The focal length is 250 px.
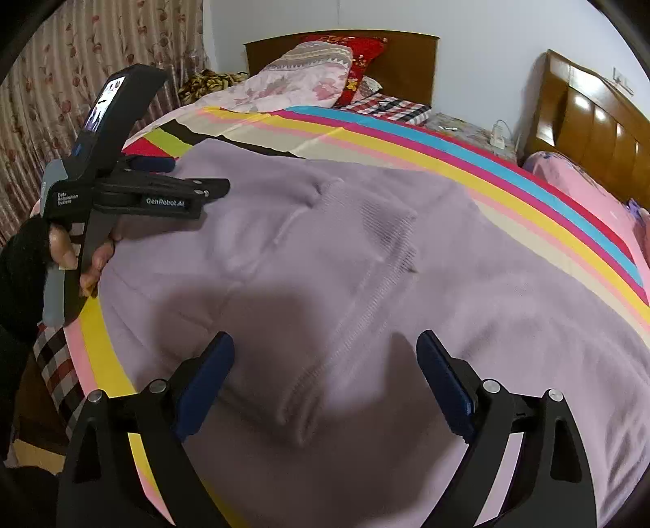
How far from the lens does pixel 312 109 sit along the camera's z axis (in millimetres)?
464

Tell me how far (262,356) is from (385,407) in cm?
6.7

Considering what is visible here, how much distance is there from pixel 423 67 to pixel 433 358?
1.588 metres

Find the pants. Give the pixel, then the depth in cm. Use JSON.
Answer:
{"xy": [365, 252], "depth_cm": 14.4}

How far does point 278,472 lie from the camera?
0.090 meters

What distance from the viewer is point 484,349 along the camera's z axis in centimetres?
12.7

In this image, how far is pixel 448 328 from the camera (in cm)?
13.9

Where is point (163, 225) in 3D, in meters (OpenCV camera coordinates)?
(-0.144, -0.039, 0.184)

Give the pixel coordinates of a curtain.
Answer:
(61, 81)

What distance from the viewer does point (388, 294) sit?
0.506 feet

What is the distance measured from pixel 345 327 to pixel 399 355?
0.116 ft

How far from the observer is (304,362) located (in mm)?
115

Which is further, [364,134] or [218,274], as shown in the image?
[364,134]

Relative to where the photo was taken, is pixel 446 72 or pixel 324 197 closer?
pixel 324 197

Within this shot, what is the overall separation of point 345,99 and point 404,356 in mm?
1263

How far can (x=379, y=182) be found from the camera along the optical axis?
217 millimetres

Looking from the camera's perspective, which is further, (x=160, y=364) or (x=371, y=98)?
(x=371, y=98)

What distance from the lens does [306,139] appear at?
340 millimetres

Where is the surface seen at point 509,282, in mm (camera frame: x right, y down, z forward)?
(142, 10, 157)
